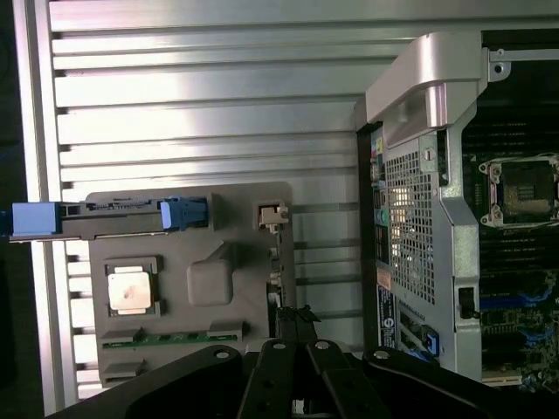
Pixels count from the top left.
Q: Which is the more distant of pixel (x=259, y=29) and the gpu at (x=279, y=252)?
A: pixel (x=259, y=29)
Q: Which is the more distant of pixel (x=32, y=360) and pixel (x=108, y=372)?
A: pixel (x=32, y=360)
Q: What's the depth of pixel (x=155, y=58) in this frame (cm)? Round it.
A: 37 cm
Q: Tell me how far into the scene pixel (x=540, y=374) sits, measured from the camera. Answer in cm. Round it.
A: 37 cm
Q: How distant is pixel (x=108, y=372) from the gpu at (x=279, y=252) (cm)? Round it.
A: 22 cm
